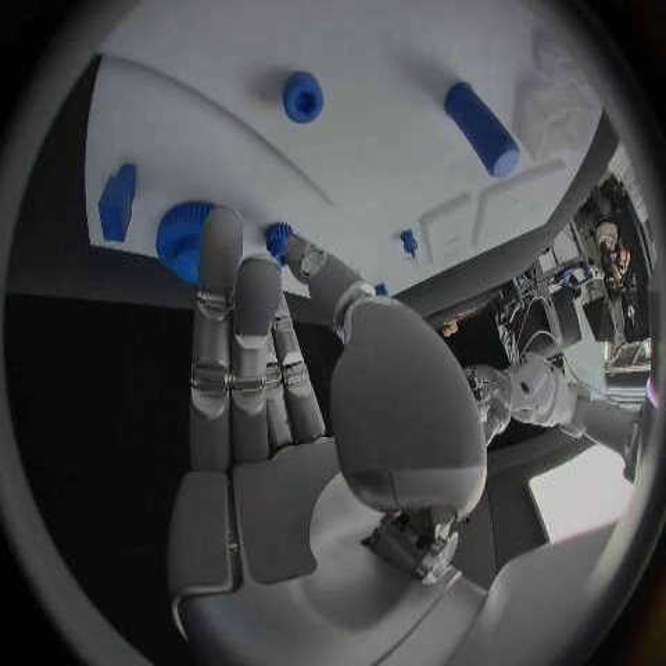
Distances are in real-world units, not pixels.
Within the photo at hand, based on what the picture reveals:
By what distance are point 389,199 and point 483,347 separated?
295.2 cm

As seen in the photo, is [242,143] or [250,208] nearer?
[242,143]

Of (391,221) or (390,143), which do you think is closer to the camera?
(390,143)

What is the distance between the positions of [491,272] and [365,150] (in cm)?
47.9

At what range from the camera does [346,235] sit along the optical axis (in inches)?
5.94

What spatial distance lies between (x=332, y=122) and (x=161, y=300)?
21.7 centimetres

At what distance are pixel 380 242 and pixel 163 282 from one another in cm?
21.5

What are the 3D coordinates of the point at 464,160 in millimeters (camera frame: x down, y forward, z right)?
(-95, 87, 94)

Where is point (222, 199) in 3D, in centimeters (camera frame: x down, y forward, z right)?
(-6.3, 8.9, -6.1)

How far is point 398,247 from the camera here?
185 millimetres

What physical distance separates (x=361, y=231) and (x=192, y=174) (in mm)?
128

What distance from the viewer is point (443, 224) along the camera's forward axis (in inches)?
5.67

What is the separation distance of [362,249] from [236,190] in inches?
4.88

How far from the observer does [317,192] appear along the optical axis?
4.16 inches

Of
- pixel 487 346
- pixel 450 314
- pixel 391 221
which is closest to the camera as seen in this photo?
pixel 391 221

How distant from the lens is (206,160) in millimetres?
65

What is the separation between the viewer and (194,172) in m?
0.068

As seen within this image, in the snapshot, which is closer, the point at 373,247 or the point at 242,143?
the point at 242,143

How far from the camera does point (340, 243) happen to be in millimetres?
160

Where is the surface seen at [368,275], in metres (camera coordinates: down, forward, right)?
(-0.059, 0.230, 0.052)

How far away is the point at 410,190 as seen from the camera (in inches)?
4.49

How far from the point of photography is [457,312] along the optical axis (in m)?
1.318

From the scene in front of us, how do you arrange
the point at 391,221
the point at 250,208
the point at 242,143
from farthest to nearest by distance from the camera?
the point at 391,221
the point at 250,208
the point at 242,143
